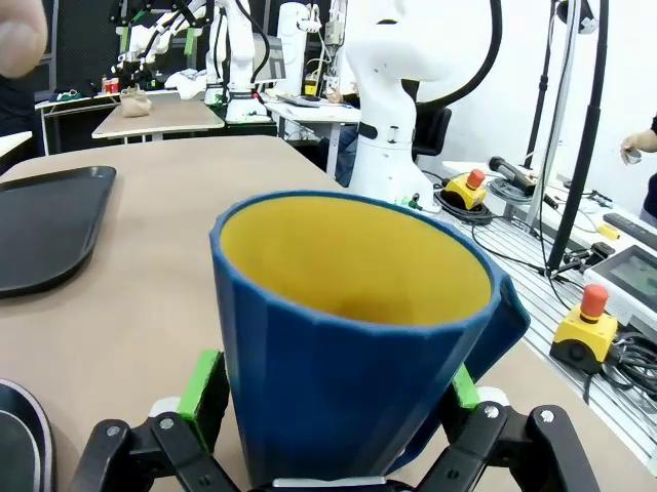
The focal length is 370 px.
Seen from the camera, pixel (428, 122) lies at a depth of 110.9 inches.
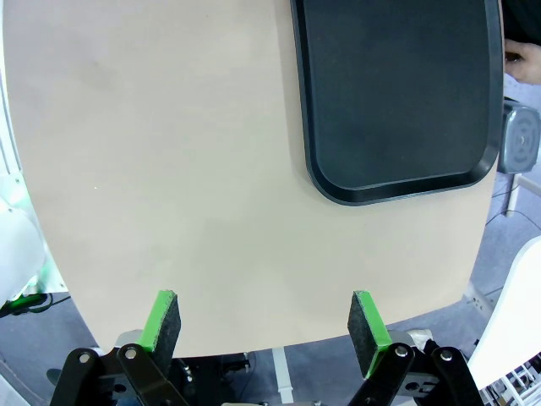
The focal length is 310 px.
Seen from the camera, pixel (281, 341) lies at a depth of 16.3 inches.
